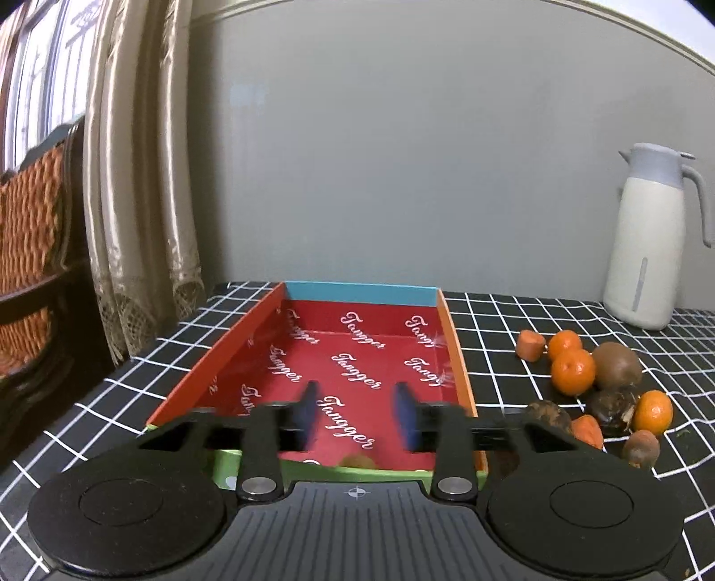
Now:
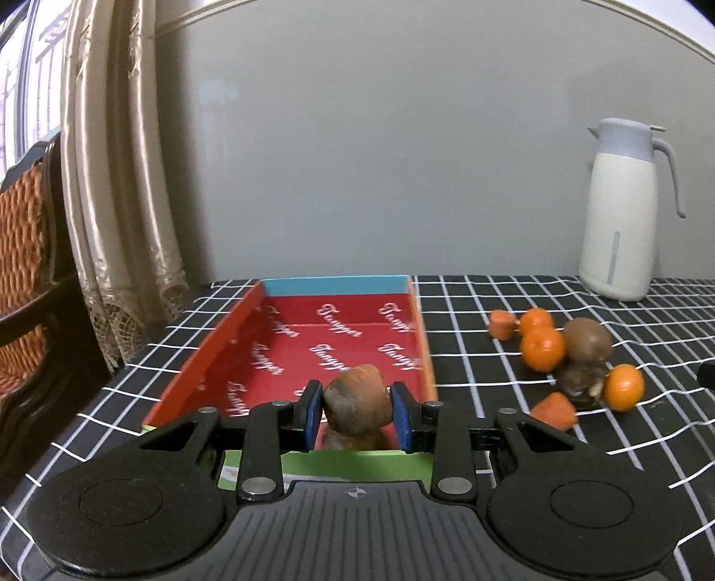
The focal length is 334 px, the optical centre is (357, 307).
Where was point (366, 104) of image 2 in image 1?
[401, 112]
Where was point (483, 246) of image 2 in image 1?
[509, 265]
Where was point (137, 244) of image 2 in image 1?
[154, 236]
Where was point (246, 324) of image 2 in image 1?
[264, 327]
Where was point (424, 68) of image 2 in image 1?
[461, 80]
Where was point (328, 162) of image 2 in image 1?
[358, 168]
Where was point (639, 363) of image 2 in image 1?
[665, 391]
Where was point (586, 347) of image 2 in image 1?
[617, 371]
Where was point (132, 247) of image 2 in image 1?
[148, 239]
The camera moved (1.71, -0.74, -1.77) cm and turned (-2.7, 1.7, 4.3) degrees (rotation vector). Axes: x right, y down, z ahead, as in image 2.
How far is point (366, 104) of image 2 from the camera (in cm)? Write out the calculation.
In image 1: (401, 112)
Lens distortion: too large to triangulate
Depth ~ 45.7 cm
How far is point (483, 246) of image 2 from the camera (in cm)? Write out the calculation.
In image 1: (509, 265)
Lens distortion: too large to triangulate
Depth ~ 52.3 cm
